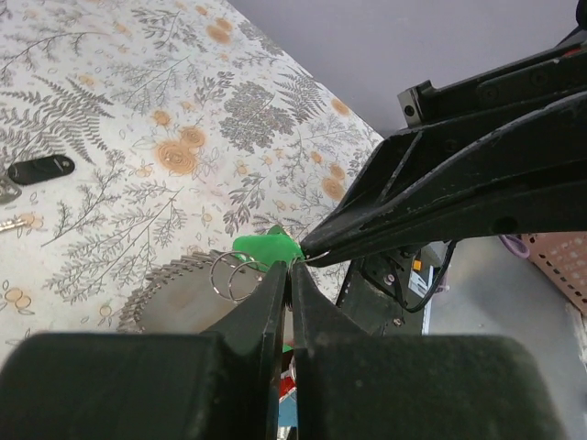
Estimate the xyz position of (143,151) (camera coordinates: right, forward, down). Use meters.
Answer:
(-0.154, 0.360, -0.074)

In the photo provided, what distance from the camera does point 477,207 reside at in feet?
0.443

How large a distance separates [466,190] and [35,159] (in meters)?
0.325

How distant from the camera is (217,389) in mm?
38

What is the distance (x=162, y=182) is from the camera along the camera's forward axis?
0.353m

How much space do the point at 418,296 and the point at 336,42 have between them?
47.8cm

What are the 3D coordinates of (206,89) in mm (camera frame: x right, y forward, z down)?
(-116, 465, -177)

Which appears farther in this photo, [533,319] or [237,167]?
[533,319]

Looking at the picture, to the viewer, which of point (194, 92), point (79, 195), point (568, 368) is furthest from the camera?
point (568, 368)

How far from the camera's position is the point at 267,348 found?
2.70 inches

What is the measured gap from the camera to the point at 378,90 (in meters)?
0.684

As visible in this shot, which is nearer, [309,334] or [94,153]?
[309,334]

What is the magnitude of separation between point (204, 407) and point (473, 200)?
13.1 centimetres

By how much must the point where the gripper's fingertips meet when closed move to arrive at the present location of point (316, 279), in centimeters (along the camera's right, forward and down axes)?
(2.7, 25.0, 4.2)

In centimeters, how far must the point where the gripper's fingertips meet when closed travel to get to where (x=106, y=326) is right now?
18.4

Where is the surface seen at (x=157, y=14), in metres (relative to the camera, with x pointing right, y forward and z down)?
(-0.193, 0.491, -0.293)

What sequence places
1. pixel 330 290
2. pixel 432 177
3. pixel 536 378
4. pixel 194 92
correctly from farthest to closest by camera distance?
pixel 194 92
pixel 330 290
pixel 432 177
pixel 536 378

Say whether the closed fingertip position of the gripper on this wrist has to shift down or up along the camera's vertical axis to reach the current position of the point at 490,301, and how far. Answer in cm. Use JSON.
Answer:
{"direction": "down", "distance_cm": 10.5}

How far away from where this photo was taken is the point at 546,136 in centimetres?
11.8

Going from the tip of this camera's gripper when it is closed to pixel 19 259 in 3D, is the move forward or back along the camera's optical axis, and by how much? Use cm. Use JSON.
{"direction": "forward", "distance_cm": 10.3}

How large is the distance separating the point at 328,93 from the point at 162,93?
32.4 centimetres

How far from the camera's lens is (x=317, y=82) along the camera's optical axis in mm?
647

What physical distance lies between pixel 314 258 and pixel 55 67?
14.31 inches

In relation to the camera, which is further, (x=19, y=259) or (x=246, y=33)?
(x=246, y=33)

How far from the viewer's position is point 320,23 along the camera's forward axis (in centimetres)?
64.4

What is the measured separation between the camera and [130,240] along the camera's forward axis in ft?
0.999

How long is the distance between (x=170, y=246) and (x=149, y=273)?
33mm
